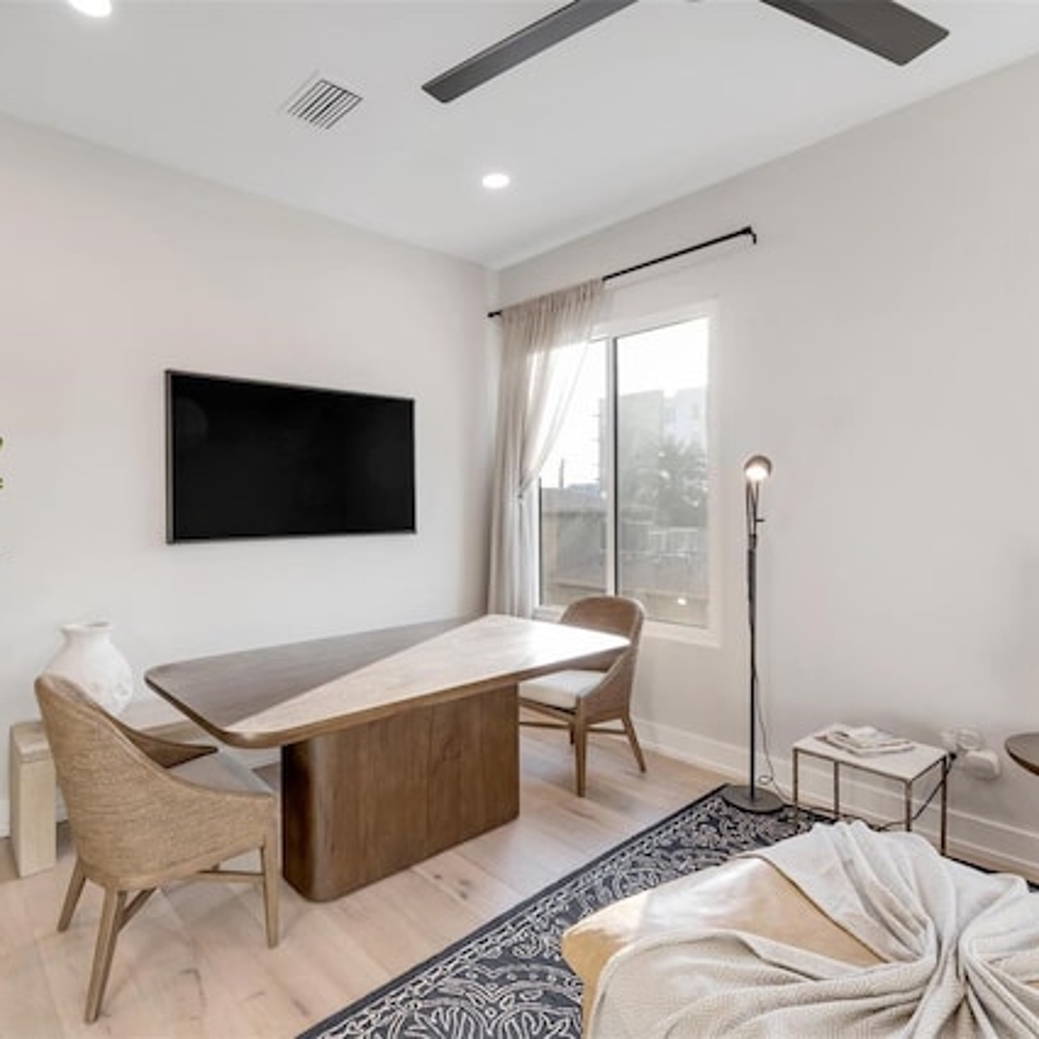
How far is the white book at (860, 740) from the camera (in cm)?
248.4
